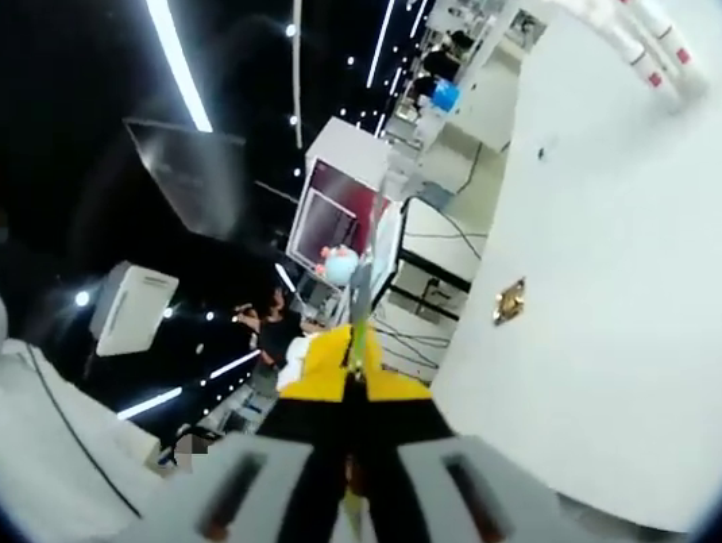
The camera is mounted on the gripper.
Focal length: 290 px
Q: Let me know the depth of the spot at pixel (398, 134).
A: 199.2 in
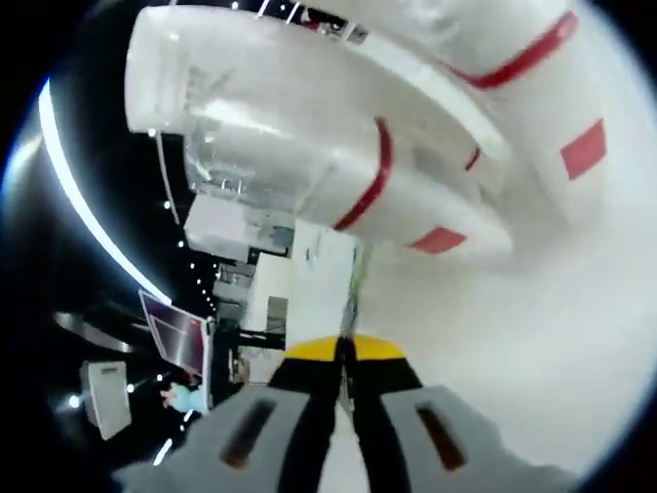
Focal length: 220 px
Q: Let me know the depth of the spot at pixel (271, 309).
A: 72.1 in
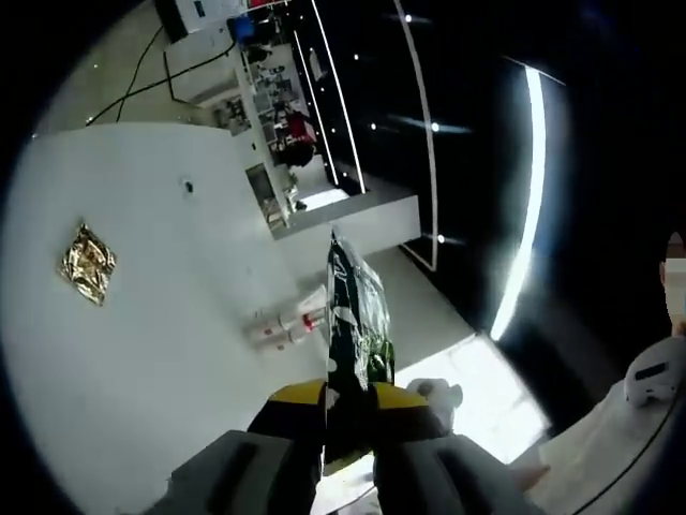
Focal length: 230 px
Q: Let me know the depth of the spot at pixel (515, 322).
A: 90.0 in
